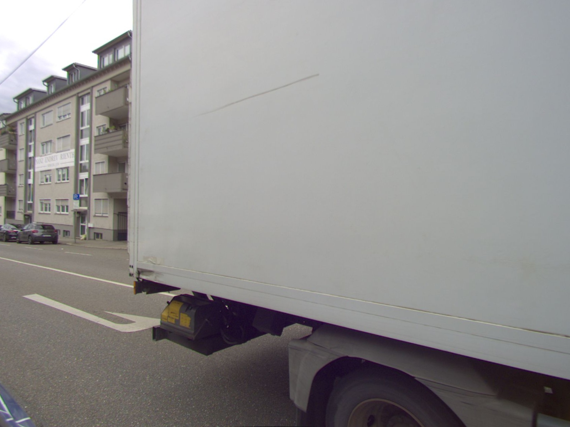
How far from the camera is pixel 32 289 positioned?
7402 millimetres

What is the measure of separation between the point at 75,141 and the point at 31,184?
38.8 ft

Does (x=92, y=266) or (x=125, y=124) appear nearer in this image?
(x=125, y=124)

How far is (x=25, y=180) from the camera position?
3679 centimetres

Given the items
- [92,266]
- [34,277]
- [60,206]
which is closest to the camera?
[34,277]

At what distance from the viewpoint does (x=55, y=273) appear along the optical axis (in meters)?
9.68

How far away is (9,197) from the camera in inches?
1514

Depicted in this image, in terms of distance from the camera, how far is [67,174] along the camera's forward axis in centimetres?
3067

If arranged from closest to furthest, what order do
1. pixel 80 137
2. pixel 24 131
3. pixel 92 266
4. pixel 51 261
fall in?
pixel 92 266 < pixel 51 261 < pixel 80 137 < pixel 24 131

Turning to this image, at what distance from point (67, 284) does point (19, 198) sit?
127 feet

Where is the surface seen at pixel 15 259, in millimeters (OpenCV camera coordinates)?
(-10855, 1769, 13462)

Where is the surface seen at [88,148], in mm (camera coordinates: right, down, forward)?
(-17494, -5441, 29751)

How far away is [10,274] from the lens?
9.44 metres

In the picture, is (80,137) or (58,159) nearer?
(80,137)

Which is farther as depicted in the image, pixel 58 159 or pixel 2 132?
pixel 2 132

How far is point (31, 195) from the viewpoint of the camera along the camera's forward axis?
1414 inches

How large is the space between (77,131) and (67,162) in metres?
3.02

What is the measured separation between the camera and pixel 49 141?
32.9 meters

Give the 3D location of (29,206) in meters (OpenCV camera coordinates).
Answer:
(-28.10, -0.74, 36.71)

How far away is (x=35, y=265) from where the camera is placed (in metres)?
11.4

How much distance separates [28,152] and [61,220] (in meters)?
11.8

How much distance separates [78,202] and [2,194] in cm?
2184

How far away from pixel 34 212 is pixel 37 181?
3162 mm
